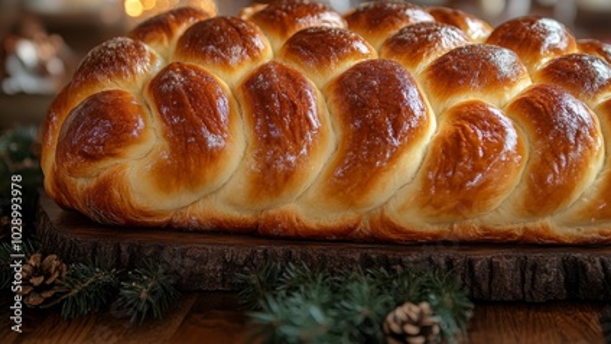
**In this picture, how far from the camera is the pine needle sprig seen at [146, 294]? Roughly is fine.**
Around 86cm

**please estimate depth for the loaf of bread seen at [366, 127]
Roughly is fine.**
Around 89cm

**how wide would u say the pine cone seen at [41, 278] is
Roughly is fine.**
Around 3cm

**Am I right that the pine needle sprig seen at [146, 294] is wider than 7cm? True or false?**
False

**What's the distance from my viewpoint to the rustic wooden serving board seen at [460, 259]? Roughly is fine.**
Around 88cm

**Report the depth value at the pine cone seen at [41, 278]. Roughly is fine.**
Around 88cm

